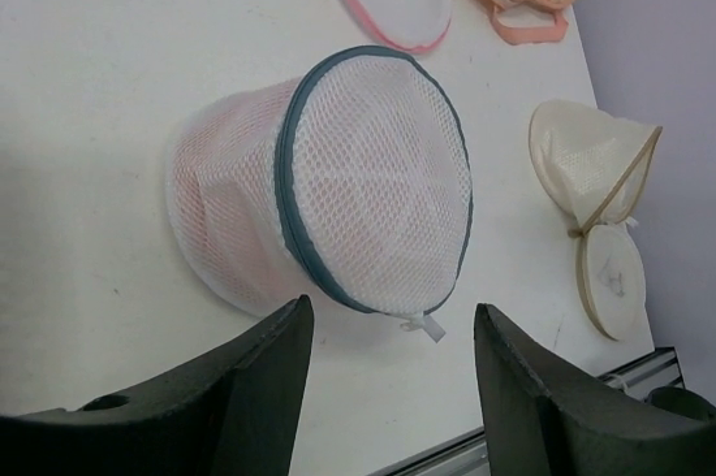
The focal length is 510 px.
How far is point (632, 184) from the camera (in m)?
0.677
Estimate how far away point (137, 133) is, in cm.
33.9
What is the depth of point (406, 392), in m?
0.439
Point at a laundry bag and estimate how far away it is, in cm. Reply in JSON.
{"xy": [330, 173], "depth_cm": 25.5}
